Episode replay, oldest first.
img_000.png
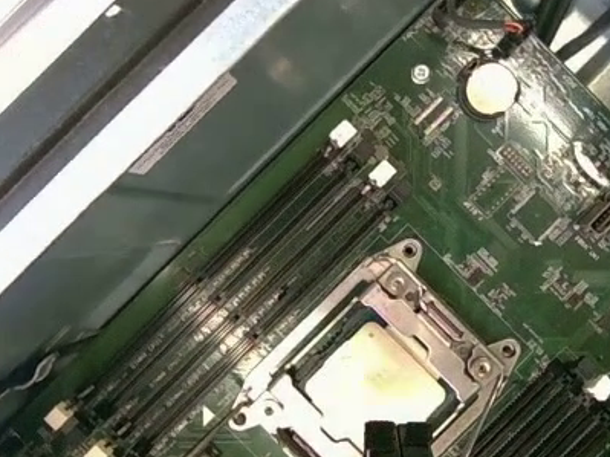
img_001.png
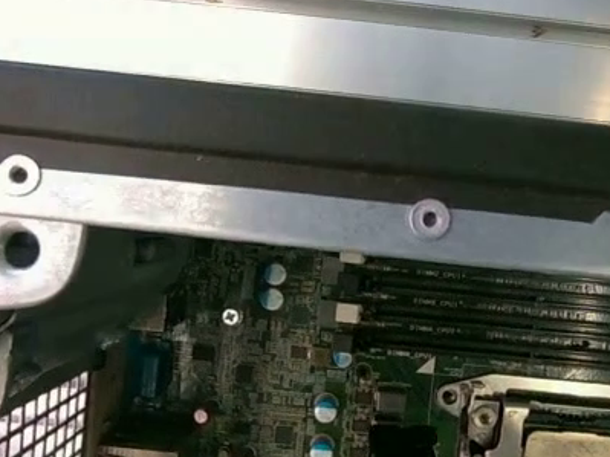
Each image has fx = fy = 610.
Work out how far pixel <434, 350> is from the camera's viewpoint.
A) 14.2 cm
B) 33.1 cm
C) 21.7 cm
C)
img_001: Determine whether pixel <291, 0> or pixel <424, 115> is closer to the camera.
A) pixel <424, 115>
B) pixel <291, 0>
A)
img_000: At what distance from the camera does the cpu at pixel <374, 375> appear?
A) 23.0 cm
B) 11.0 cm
A)
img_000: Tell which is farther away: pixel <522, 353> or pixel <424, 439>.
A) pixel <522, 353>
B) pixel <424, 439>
A)
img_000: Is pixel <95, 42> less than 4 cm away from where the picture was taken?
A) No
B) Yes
A)
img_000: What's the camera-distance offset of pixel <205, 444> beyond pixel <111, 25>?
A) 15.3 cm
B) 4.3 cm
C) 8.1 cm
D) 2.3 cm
A)
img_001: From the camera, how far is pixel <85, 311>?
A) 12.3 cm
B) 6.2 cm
A)
